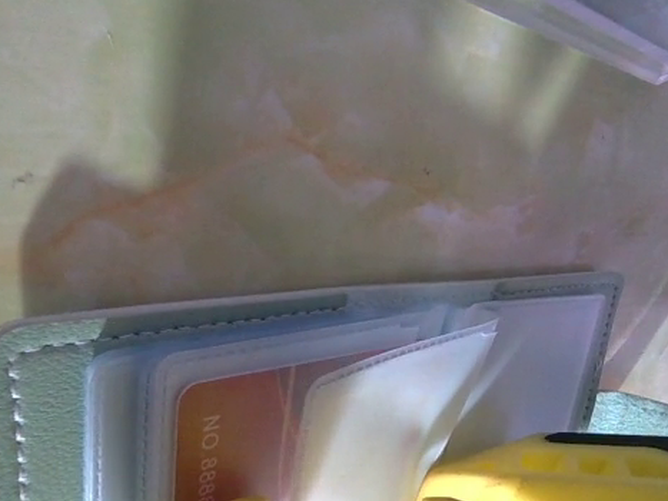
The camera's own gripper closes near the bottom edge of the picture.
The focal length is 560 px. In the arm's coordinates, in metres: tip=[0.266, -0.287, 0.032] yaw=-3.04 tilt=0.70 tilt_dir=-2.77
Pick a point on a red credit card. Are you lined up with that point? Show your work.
Red credit card: at (232, 430)
Spot straight below the gripper: (314, 465)
Offset right in the picture ~ -0.017 m
Offset up in the picture ~ 0.014 m
Picture right, in the arm's axes = (cos(yaw), sin(yaw)) = (cos(-3.04), sin(-3.04)) = (-0.995, -0.101)
Picture up, in the arm's axes = (-sin(yaw), cos(yaw)) = (0.101, -0.995)
Move = offset right * picture right + offset up * picture up = -0.017 * (-0.995, -0.101) + 0.014 * (0.101, -0.995) = (0.018, -0.012) m
Goal = tip + move = (0.266, -0.287) + (0.018, -0.012) = (0.284, -0.299) m
Length of the move = sqrt(0.018**2 + (-0.012)**2) = 0.022 m
Lined up (within 0.02 m)? 0.022 >= 0.02, so no
